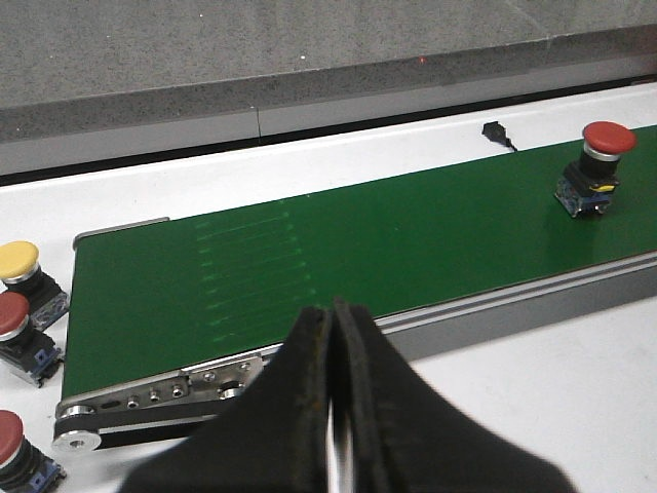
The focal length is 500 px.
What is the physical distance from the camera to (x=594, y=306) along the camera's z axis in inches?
17.26

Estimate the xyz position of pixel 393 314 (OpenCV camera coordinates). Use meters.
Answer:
(0.047, 0.066, 0.367)

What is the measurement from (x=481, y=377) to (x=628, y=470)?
112mm

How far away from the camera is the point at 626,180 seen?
46.7cm

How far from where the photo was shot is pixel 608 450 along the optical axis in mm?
360

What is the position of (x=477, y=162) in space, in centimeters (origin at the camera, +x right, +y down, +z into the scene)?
(14.4, -5.9, 49.0)

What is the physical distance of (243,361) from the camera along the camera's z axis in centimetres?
34.5

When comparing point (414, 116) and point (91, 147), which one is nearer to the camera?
point (91, 147)

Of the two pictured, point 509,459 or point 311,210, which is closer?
point 509,459

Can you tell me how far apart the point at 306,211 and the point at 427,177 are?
0.398 ft

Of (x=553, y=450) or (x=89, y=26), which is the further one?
(x=89, y=26)

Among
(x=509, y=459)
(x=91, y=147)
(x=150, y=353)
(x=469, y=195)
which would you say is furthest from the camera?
(x=91, y=147)

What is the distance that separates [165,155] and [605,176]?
18.55 inches

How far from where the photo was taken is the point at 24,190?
57.5 cm

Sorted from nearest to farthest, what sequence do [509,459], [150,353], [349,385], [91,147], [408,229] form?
1. [509,459]
2. [349,385]
3. [150,353]
4. [408,229]
5. [91,147]

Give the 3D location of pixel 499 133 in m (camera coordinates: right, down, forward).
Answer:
(0.211, -0.112, 0.627)

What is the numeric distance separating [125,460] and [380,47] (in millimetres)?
499

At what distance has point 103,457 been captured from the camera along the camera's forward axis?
14.35 inches

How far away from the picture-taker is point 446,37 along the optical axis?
62.6 centimetres

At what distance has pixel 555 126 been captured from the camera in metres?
0.653

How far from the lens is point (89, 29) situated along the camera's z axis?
0.652 meters

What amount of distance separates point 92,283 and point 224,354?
0.128 meters
